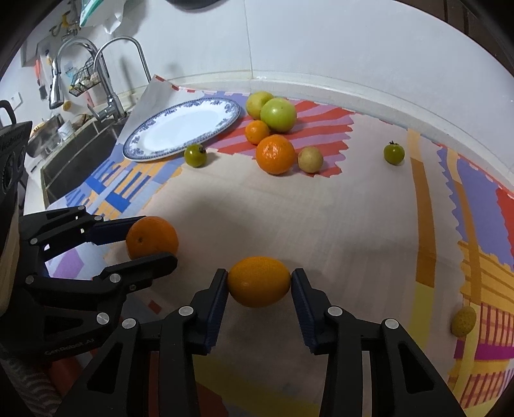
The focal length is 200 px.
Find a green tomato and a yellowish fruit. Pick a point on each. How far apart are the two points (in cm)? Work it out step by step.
Green tomato: at (195, 154), depth: about 21.2 cm
Yellowish fruit: at (257, 281), depth: about 10.4 cm
Offset across the image: about 13.3 cm
Depth offset = 21.2 - 10.4 = 10.8 cm
Straight-line distance = sqrt(offset across the image^2 + depth offset^2) = sqrt(13.3^2 + 10.8^2) = 17.1 cm
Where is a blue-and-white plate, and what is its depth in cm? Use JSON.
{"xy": [191, 122], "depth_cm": 30.9}
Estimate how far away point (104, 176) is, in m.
0.251
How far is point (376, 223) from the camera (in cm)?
16.2
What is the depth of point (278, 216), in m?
0.175
